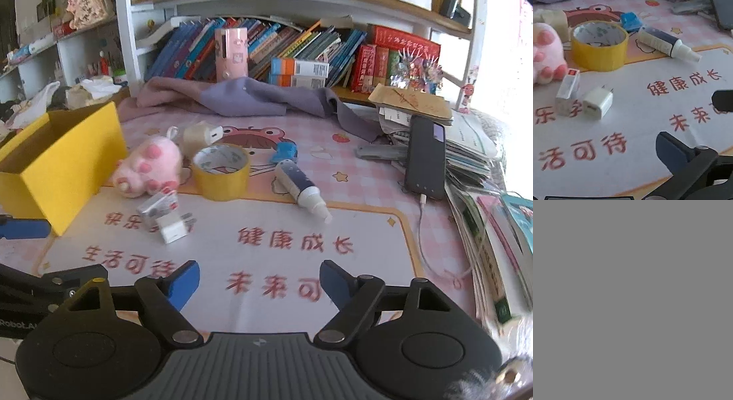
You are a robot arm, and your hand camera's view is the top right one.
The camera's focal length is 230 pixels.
Prompt: Does the worktop at 650,162 lie beyond 0.18 m of the camera?
Response: yep

Prompt: What is the depth value of the white charger at 598,102? Tell me briefly.
Response: Around 0.257 m.

Prompt: What's the 3D distance the white charger at 598,102 to the worktop at 650,162? Tell me briefly.
Response: Approximately 0.090 m.

Prompt: Compute the depth of point 696,74 in camera coordinates. Tell me briefly.
Response: It's 0.354 m away.

Prompt: What's the camera depth reading for point 655,56? Tell me briefly.
Response: Point 655,56 sits about 0.374 m away.

Prompt: What distance separates point 686,143 from the camera? Tell me briefly.
Response: The camera is 0.266 m from point 686,143.

Prompt: Pick the nearer of point 603,147 and point 705,70. Tell me briefly.
Response: Closer: point 603,147

